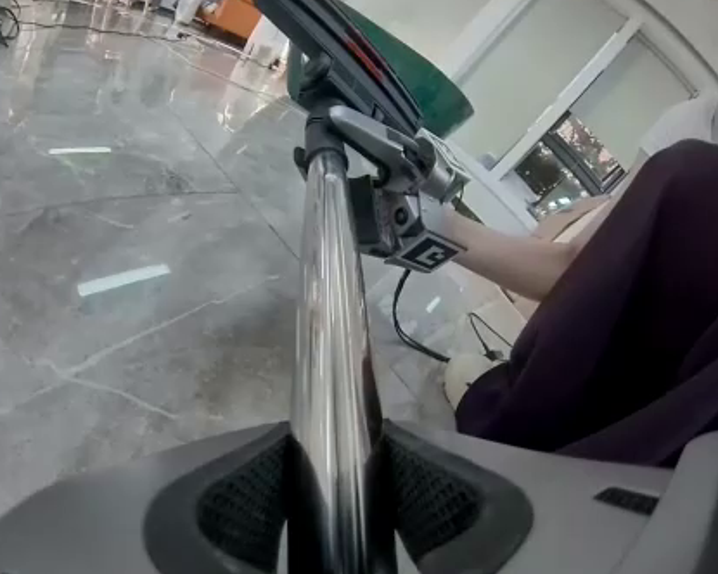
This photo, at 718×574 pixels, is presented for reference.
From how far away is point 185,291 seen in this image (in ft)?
0.71

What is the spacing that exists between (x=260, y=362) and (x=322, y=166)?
0.18 metres

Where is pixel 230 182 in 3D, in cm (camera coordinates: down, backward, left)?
(-16.8, -37.0, 19.9)

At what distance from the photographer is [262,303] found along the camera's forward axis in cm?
26.8

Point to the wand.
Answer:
(336,336)

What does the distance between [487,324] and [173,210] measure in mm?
764

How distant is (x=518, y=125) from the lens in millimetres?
1938

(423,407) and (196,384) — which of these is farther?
(423,407)

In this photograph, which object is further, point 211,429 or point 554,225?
point 554,225

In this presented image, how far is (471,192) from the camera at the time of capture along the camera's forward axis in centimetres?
215.1

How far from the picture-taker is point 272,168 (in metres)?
0.49

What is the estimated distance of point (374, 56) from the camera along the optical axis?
256mm

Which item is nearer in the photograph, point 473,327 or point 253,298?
point 253,298

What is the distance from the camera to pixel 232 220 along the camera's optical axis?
0.32m

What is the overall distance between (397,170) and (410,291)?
318 millimetres

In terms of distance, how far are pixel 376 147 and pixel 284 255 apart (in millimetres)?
184

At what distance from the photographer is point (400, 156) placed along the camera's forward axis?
0.24 meters

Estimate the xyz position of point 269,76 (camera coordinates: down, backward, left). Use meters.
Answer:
(-1.467, -1.474, 0.583)
